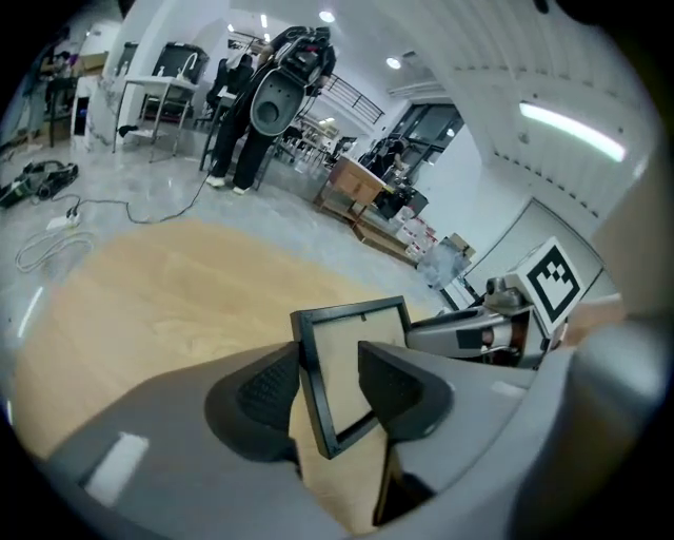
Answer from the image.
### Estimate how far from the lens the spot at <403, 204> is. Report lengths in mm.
~3087 mm

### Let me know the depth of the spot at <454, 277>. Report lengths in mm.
~2483 mm

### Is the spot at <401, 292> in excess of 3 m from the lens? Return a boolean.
false

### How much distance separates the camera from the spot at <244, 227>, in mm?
~1013 mm

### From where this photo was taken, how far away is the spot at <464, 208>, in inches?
~101.6 in

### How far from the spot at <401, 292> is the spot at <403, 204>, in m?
~2.259 m

